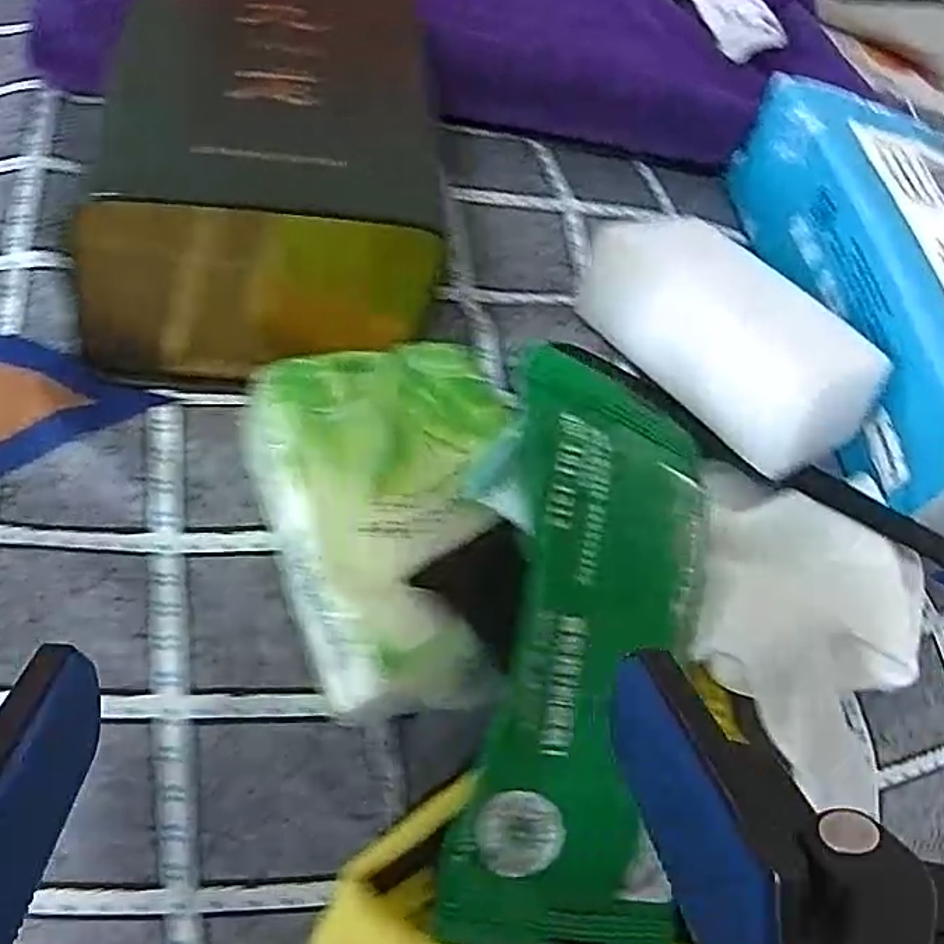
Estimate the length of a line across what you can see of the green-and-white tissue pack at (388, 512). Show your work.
Real span ~ 7.7 cm
Edges: (368, 351), (414, 712)
Span in pixels = sqrt((414 - 368)**2 + (712 - 351)**2) = 364 px
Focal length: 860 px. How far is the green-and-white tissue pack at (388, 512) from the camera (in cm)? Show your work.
Depth = focal length * real span / span in pixels = 860 * 7.7 / 364 = 18.2 cm
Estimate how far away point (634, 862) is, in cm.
13.5
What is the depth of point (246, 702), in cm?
16.8
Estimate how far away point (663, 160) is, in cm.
30.3
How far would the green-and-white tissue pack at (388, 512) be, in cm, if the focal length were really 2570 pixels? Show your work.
Depth = focal length * real span / span in pixels = 2570 * 7.7 / 364 = 54.4 cm
